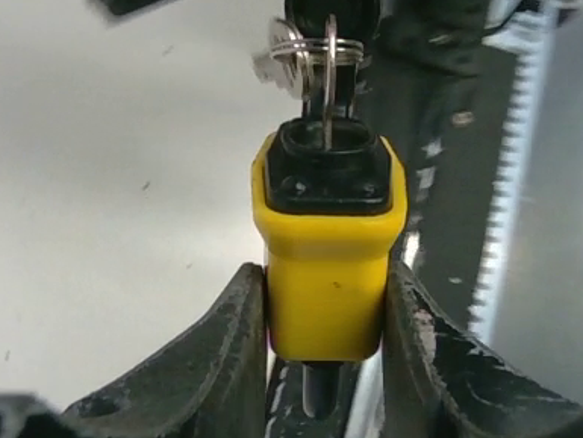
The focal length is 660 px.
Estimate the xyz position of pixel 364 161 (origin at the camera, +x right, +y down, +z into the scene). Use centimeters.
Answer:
(1.3, -1.1, 11.8)

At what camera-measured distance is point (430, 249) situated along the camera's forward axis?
0.429m

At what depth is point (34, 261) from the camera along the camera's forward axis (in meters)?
0.401

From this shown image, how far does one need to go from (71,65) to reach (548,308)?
1.149ft

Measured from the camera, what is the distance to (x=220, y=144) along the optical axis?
0.423 m

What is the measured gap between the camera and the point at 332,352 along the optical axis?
12.7 centimetres

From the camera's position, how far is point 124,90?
0.420 meters

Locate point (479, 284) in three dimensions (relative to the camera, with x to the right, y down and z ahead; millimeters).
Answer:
(125, 43, 429)

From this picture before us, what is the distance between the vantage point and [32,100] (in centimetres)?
41.2

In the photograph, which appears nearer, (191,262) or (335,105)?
(335,105)

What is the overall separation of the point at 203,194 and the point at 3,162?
121 mm

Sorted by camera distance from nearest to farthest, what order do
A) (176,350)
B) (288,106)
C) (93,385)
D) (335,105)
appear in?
(176,350) < (335,105) < (93,385) < (288,106)

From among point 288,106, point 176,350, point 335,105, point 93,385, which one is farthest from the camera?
point 288,106

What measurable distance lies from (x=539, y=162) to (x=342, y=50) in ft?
1.160

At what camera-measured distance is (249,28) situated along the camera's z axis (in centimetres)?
43.5

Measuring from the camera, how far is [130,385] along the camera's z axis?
83mm

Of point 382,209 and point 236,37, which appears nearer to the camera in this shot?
point 382,209

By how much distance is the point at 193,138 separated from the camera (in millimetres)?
421

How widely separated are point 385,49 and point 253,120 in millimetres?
104

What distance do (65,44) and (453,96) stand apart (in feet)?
0.845

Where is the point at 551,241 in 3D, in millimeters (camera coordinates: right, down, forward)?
(180, 16, 441)

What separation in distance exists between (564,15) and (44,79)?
1.197ft

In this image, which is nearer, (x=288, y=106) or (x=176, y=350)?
(x=176, y=350)
